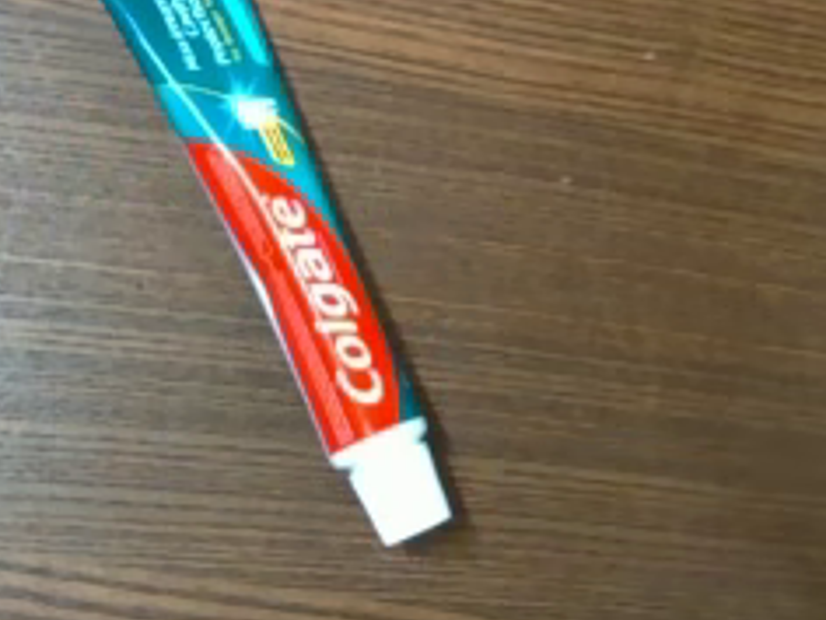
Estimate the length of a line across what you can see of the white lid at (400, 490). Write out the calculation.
Real size: about 2.0 cm
Opposite edges: (380, 445), (419, 532)
Apparent size = sqrt((419 - 380)^2 + (532 - 445)^2) = 95 px
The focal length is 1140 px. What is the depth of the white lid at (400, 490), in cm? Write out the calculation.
Distance = focal length * real size / apparent size = 1140 * 2.0 / 95 = 24.0 cm
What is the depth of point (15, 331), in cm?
24.4
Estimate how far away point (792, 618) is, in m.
0.270
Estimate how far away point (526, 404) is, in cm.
26.2
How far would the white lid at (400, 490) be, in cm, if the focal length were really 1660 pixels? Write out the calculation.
Distance = focal length * real size / apparent size = 1660 * 2.0 / 95 = 34.9 cm
